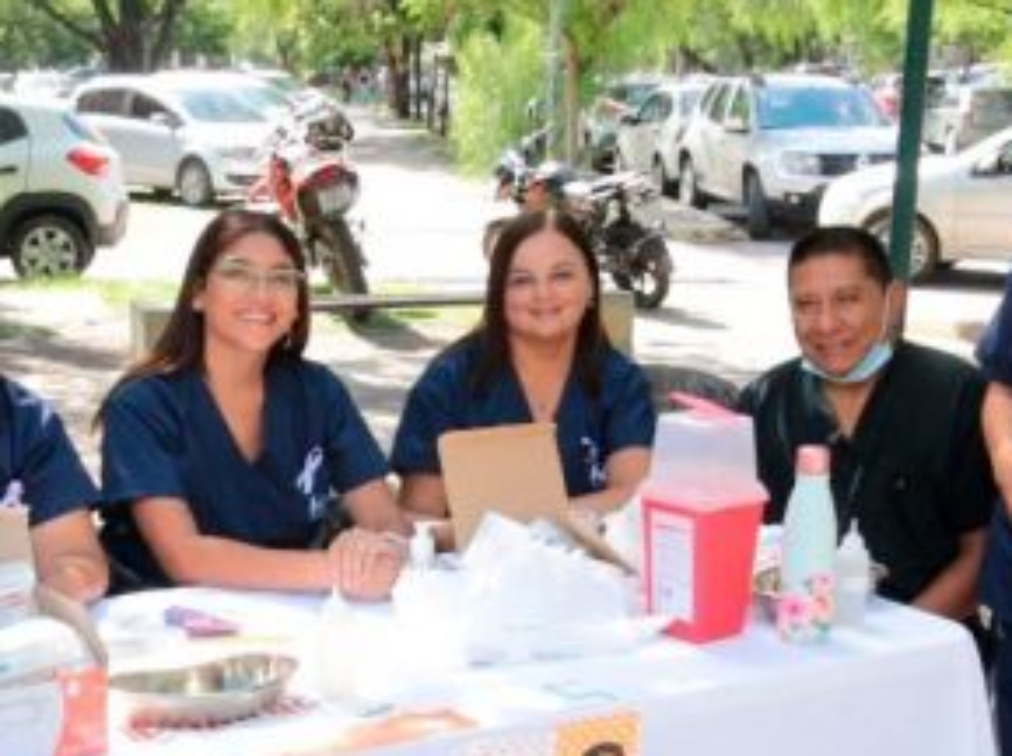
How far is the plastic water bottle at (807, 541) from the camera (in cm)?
266.2
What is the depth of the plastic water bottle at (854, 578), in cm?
277.0
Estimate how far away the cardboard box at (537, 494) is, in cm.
301.8
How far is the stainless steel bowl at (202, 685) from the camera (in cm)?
242.2
